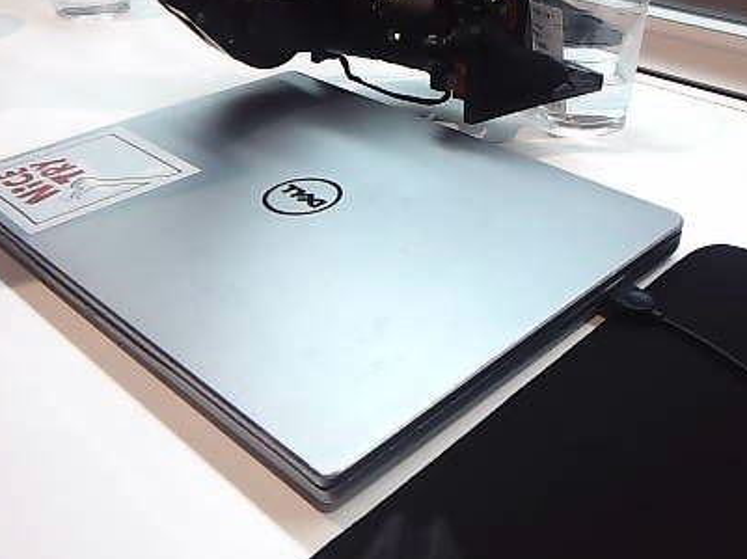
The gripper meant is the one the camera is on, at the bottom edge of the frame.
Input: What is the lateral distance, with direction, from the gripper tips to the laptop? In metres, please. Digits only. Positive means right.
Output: -0.077
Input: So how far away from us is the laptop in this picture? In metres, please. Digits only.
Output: 0.384
